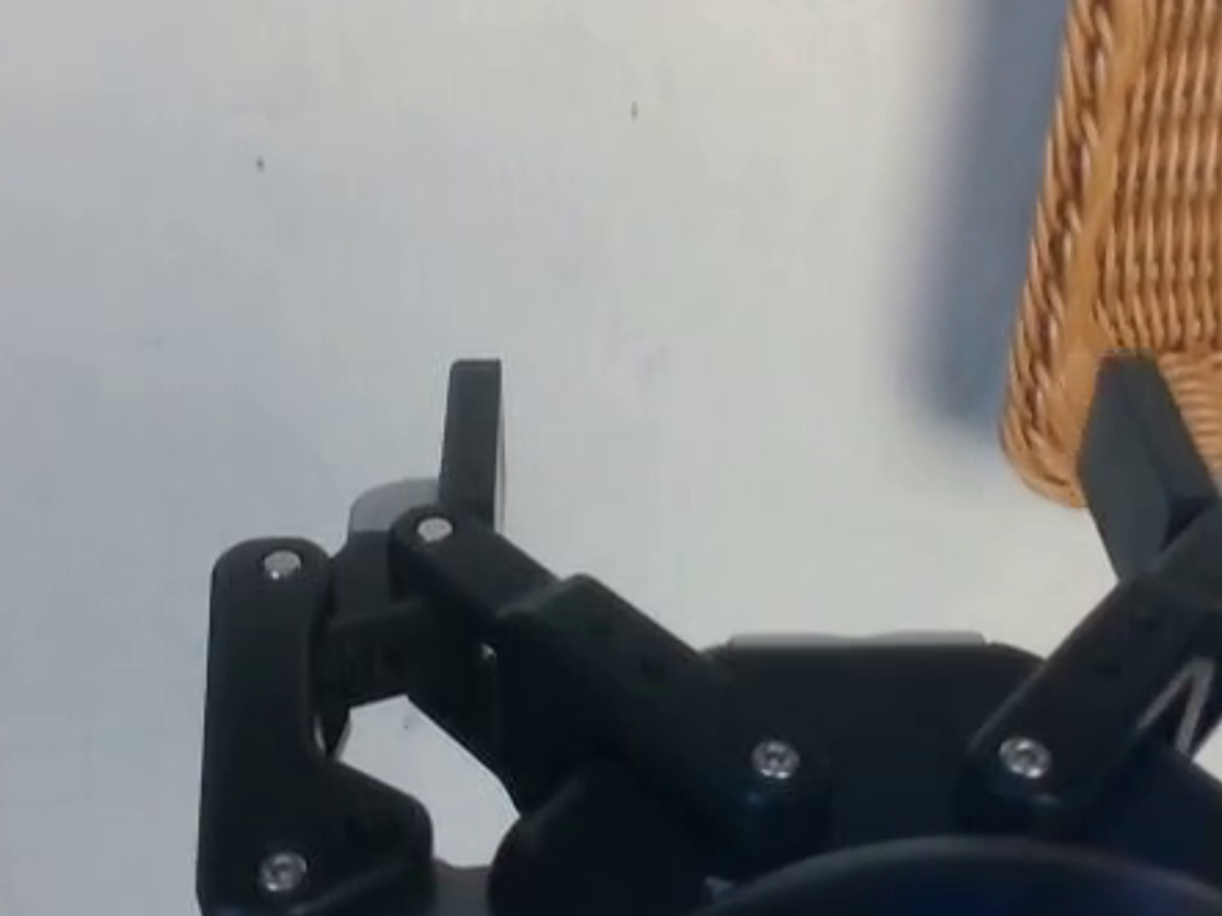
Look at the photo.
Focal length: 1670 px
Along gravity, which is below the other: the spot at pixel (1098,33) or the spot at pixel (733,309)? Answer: spot at pixel (733,309)
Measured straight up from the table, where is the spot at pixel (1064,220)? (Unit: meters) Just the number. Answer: 0.056
